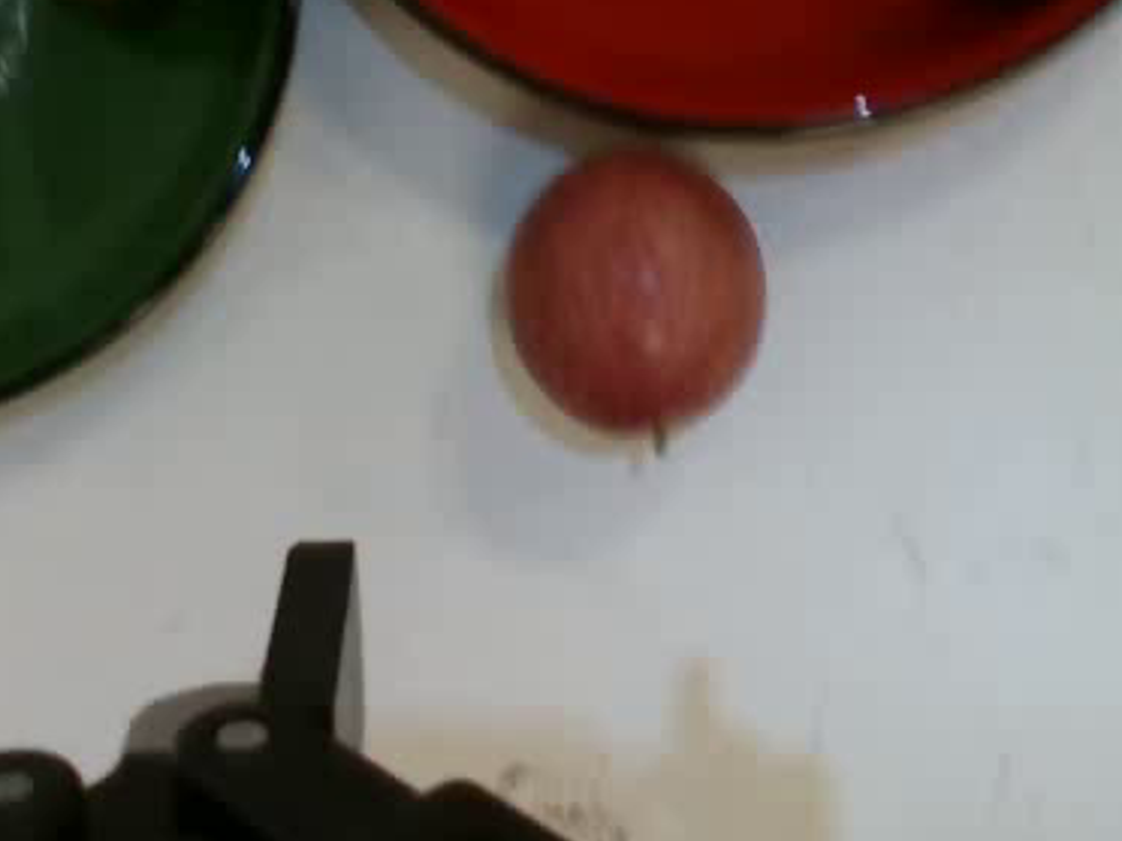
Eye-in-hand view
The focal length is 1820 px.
Looking through the camera, the apple located at [634, 284] is about 407 mm away.
The apple located at [634, 284] measures 62 mm across.
